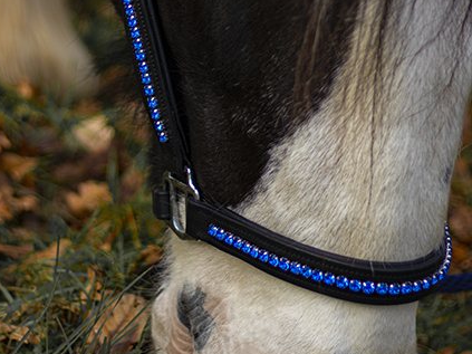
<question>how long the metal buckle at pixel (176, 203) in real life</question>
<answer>4.7cm</answer>
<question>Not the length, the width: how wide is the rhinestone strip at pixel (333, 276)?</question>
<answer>0.7cm</answer>
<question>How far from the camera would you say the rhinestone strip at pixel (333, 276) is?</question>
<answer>70.5cm</answer>
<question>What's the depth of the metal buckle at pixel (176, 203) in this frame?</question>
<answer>81.3cm</answer>
